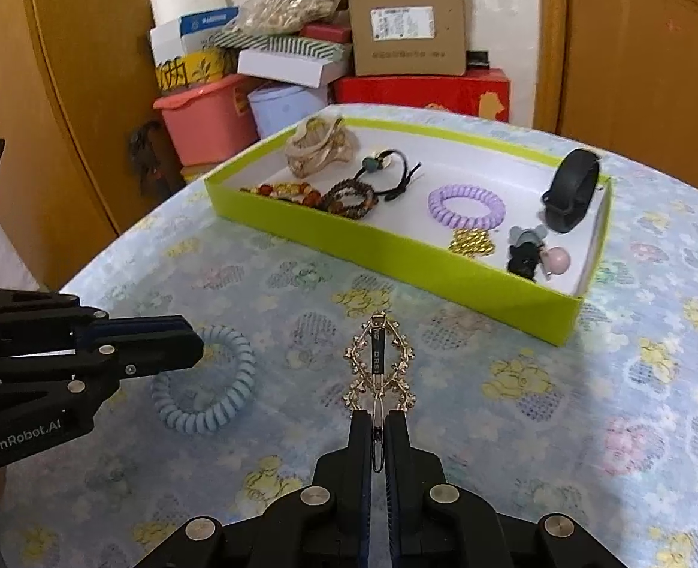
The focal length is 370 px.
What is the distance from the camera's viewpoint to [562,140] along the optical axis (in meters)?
0.338

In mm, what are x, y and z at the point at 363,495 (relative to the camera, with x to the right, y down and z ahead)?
(3, 48, 75)

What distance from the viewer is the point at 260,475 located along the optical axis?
5.19 inches

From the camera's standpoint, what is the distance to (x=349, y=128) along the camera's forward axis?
0.339m

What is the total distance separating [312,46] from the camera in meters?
0.672

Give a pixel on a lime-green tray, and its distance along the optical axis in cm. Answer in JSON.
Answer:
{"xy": [377, 248], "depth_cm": 19.6}

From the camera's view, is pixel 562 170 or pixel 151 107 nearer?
pixel 562 170

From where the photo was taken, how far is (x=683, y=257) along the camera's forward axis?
0.189m

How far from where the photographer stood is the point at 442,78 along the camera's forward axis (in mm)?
700

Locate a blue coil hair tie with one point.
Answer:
(215, 401)

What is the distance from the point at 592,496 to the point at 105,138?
0.980 meters

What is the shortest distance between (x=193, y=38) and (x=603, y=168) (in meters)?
0.893

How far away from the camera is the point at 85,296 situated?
24.8 cm

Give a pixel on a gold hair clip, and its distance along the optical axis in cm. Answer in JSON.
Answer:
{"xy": [380, 359], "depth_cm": 13.3}

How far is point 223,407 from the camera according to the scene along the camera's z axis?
0.148 meters

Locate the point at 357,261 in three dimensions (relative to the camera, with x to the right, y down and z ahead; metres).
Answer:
(0.005, -0.013, 0.215)

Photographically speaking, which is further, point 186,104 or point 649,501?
point 186,104

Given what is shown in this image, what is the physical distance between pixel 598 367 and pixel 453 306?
82 mm

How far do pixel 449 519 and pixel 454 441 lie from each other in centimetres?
7.1

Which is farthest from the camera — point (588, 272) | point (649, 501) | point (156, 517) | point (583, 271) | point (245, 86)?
point (245, 86)
